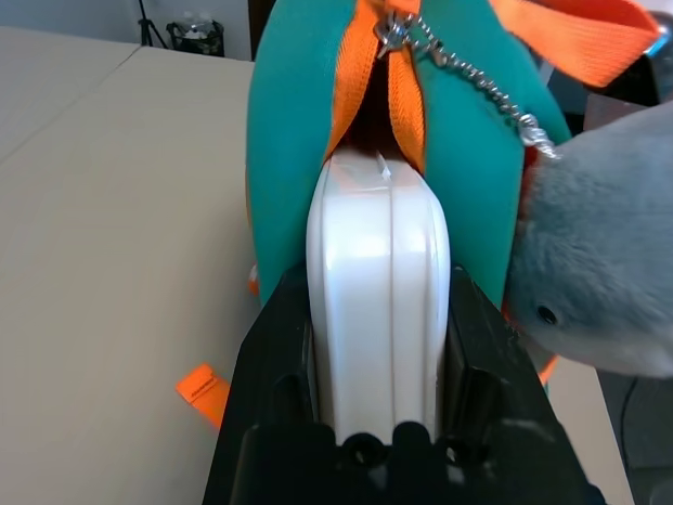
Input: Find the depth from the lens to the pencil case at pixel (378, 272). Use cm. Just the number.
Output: 8.7
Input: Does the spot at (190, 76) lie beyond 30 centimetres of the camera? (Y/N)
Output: Y
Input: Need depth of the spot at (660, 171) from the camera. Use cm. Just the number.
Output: 9.6
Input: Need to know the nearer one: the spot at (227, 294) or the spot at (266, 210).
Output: spot at (266, 210)
